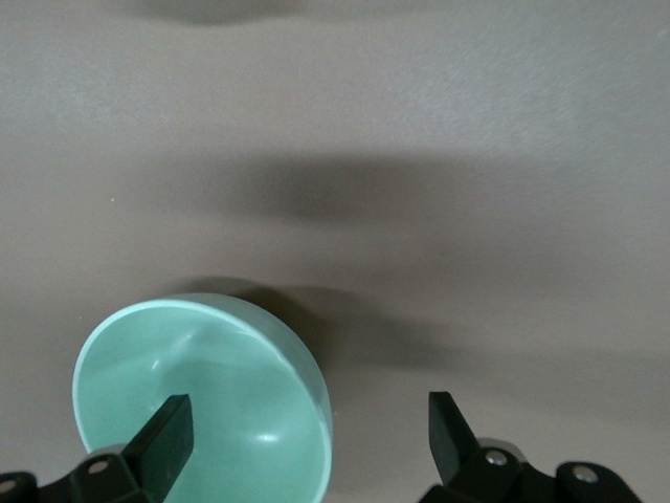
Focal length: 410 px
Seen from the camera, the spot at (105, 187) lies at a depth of twenty-three centimetres.
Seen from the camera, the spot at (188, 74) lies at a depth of twenty centimetres.
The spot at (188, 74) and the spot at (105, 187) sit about eight centimetres from each other.
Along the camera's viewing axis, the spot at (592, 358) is nineteen centimetres out.
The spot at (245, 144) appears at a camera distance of twenty-one centimetres.
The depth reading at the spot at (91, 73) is twenty-one centimetres.
